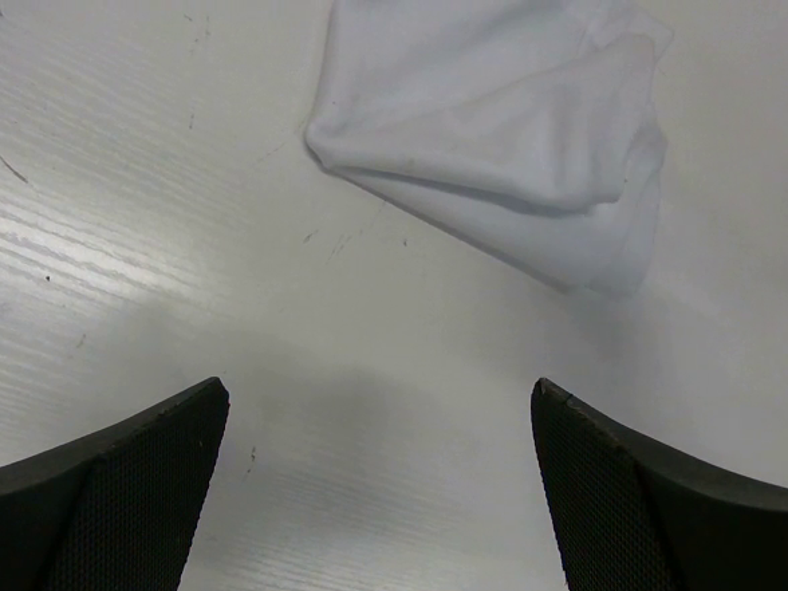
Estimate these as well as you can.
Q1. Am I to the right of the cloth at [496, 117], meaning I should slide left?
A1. no

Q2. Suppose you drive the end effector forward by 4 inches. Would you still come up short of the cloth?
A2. yes

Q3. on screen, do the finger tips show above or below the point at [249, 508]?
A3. above

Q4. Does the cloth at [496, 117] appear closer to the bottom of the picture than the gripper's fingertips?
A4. no

